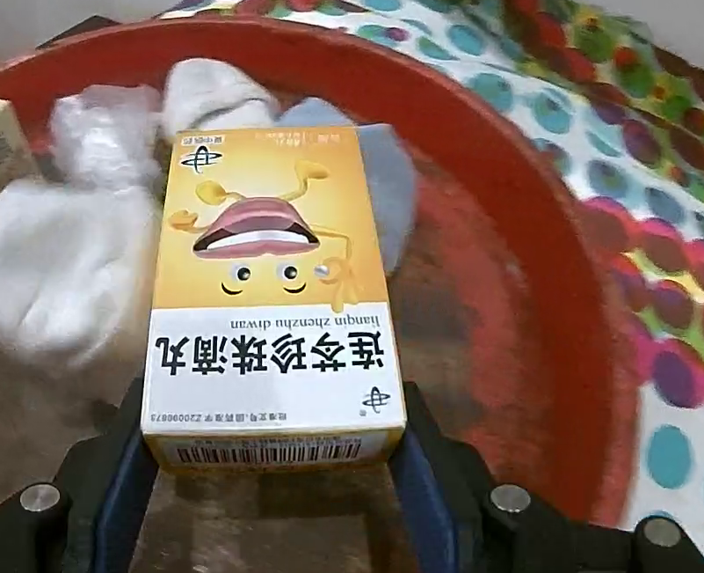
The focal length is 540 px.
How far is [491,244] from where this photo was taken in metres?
0.218

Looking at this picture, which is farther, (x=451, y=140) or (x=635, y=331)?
(x=451, y=140)

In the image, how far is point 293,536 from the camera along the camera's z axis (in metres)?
0.148

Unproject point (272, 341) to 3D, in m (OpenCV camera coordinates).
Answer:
(-0.016, 0.011, 0.106)

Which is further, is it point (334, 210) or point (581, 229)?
point (581, 229)

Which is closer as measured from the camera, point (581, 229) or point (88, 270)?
point (88, 270)

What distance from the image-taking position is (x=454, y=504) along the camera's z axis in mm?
82

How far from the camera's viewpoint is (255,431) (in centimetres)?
9.6

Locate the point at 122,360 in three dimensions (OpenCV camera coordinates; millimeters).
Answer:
(-57, 19, 127)

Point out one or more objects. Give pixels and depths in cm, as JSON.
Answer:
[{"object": "pale blue sock", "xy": [383, 180], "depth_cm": 17.8}, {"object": "yellow medicine box", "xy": [269, 292], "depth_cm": 11.2}, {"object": "round red tray", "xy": [555, 221], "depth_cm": 18.8}]

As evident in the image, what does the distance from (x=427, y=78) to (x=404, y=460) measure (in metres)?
0.173

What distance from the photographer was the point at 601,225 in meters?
0.232

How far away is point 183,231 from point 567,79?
27.1 centimetres

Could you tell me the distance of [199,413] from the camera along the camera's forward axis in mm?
96

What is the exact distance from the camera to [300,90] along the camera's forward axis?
0.258m

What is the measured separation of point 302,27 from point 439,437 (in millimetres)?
213

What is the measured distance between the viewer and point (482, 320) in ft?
0.648

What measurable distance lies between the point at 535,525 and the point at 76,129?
20.0 centimetres
